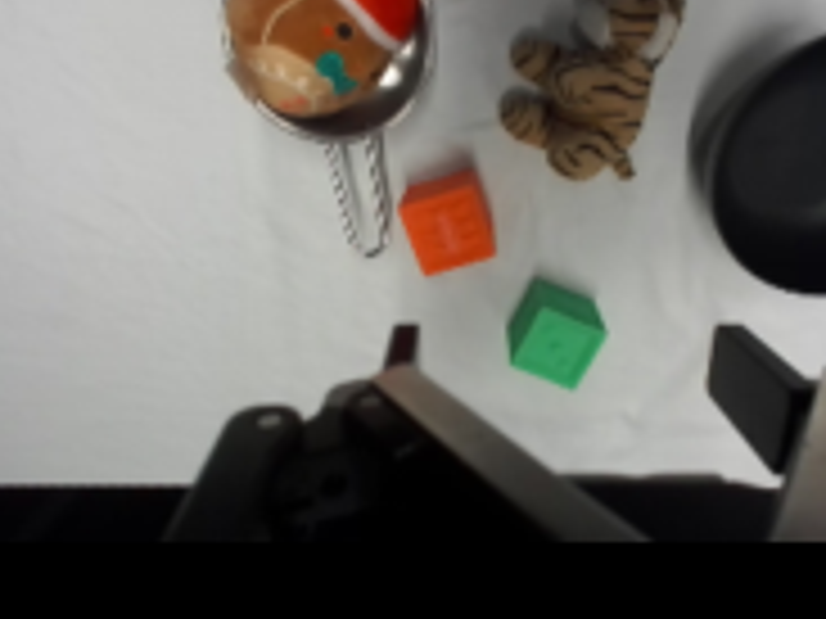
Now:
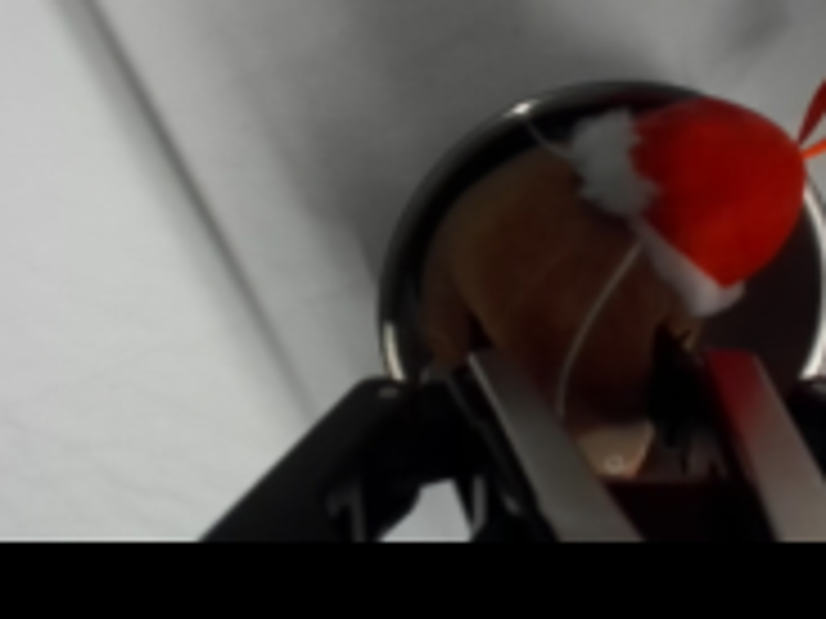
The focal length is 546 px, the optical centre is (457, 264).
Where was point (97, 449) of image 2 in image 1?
[54, 38]
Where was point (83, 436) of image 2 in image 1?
[49, 26]
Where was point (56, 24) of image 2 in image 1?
out of view
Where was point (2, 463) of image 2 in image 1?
out of view
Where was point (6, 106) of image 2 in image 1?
out of view
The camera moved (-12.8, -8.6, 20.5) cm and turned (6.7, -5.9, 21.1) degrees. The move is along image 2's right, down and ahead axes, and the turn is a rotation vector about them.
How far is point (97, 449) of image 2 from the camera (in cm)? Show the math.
Match in image 1: (54, 38)
Lens distortion: small
Corrected for the turn = (54, 38) rotated by (-6.7, 5.9, -21.1) degrees = (105, 254)
Disparity in y = 254 − 449 = -195 px
Pixels from centre = 254 − 264 = -10 px
Depth = (focal length × move down − pixels from centre × move ahead) / disparity = (546 × (-8.6) − (-10) × 20.5) / (-195) = (-4695.6 − (-205)) / (-195) = -4490.6 / (-195) = 23.0 cm
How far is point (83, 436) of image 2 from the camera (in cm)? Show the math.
Match in image 1: (49, 26)
Lens distortion: small
Corrected for the turn = (49, 26) rotated by (-6.7, 5.9, -21.1) degrees = (98, 246)
Disparity in y = 246 − 436 = -190 px
Pixels from centre = 246 − 264 = -18 px
Depth = (focal length × move down − pixels from centre × move ahead) / disparity = (546 × (-8.6) − (-18) × 20.5) / (-190) = (-4695.6 − (-369)) / (-190) = -4326.6 / (-190) = 22.8 cm
